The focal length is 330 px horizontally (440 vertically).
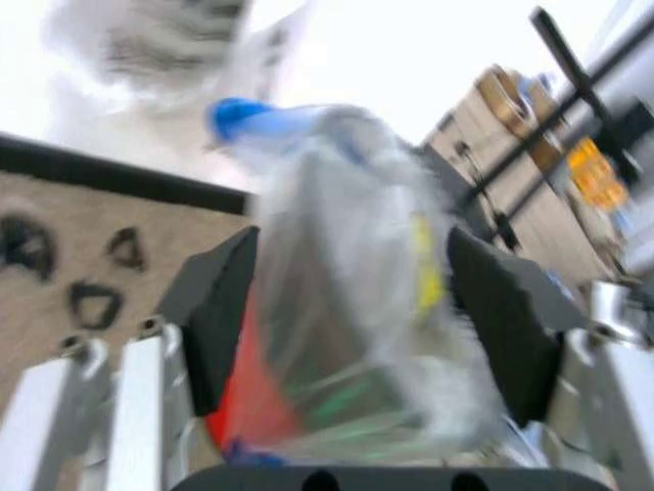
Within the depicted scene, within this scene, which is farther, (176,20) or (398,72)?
(398,72)

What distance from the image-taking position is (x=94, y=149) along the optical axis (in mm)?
490

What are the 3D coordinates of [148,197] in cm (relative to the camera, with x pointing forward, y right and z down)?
(58.2, -31.0, -6.2)

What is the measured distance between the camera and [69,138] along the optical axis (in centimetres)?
46.4

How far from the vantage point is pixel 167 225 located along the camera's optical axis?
1.918 ft

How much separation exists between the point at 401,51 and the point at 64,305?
593 mm

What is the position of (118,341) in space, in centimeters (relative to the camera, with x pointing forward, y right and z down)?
(46.1, -28.9, 10.1)

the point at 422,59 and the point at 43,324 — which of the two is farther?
the point at 422,59

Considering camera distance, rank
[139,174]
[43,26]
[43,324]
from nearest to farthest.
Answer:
[43,26] < [43,324] < [139,174]

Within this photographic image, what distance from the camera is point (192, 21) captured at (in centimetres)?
38.2

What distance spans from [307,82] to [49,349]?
0.456 meters

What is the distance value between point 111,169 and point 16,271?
164mm

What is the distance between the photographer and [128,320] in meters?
0.481

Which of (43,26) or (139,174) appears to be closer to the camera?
(43,26)

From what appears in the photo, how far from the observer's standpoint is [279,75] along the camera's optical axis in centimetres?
52.1

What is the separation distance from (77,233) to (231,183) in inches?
10.08

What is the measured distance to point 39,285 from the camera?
431 millimetres

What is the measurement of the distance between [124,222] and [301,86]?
0.336 meters

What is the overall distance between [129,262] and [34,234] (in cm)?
11.7

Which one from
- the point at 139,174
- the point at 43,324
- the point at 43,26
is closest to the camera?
the point at 43,26

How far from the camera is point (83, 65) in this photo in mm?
341

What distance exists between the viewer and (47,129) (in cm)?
44.4

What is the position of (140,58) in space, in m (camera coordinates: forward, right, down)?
(0.376, -0.210, -0.159)
